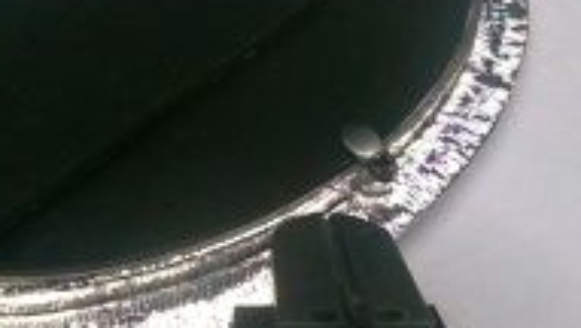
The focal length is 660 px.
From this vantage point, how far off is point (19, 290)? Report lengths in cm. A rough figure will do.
9 centimeters.

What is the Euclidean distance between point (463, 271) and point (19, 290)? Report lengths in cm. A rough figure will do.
8 centimeters.

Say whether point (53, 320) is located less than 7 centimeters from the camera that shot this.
No.

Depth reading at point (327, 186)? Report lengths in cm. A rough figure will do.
10 centimeters.

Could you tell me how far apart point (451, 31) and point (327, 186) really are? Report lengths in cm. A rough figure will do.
5 centimeters.

